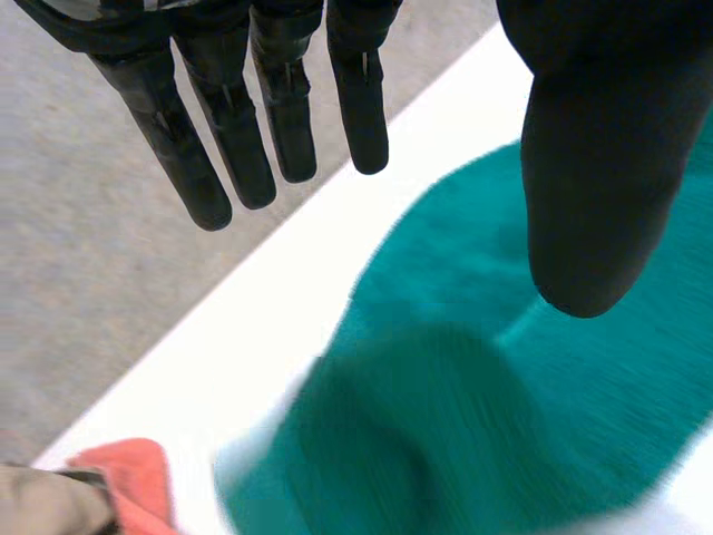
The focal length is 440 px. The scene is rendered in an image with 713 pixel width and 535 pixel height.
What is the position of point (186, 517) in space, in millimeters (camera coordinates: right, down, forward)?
(-119, 171, 301)

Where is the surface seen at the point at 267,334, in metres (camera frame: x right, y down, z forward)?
(-0.089, 0.063, 0.435)

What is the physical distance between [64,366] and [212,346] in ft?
0.858

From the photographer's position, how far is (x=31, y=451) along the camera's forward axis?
598mm

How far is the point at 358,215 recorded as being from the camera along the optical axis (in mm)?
528

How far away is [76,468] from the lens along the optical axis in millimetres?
336

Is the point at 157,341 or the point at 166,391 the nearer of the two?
the point at 166,391

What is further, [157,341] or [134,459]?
[157,341]

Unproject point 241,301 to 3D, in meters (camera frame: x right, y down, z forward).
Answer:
(-0.149, 0.039, 0.560)

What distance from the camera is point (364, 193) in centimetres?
57.4

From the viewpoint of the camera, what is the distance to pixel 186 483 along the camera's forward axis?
330 mm

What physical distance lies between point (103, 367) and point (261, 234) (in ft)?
0.989

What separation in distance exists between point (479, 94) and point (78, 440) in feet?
2.272

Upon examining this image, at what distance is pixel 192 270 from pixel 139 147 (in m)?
0.189

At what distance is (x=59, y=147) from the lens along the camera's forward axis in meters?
0.564

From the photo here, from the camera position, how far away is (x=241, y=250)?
0.699 m

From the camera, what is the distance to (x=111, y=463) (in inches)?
13.76

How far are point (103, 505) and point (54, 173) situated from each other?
1.470 feet

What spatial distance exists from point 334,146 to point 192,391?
47.5cm

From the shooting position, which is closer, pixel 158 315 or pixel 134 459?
pixel 134 459

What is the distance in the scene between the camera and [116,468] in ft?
1.107

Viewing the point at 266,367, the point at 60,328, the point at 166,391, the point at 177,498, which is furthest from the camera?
the point at 60,328

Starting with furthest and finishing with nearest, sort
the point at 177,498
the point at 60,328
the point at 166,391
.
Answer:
the point at 60,328
the point at 166,391
the point at 177,498
